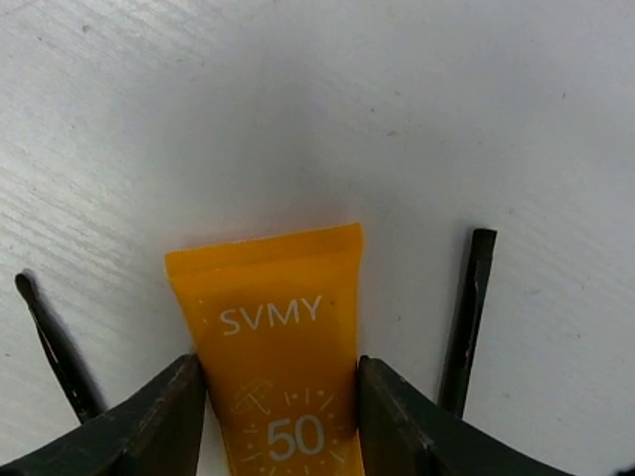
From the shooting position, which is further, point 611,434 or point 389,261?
point 611,434

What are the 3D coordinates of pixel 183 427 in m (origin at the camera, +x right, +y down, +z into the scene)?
(-0.027, 0.039, 0.116)

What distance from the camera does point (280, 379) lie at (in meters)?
0.134

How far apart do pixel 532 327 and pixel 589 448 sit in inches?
1.81

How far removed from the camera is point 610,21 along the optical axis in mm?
137

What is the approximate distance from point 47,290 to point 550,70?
0.126m

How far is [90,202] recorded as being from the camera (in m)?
0.130

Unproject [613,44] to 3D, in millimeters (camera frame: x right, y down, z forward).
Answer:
(66, -43, 139)

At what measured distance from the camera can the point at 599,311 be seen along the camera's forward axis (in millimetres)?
158

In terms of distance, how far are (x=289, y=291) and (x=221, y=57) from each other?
0.052 metres

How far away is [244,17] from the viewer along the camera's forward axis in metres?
0.125

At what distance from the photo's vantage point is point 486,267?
14.7 cm

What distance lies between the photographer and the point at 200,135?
0.427 ft

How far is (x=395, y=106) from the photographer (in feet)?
0.444

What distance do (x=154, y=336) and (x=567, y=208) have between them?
0.106m

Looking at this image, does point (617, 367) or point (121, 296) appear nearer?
point (121, 296)

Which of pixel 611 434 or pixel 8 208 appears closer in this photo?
pixel 8 208
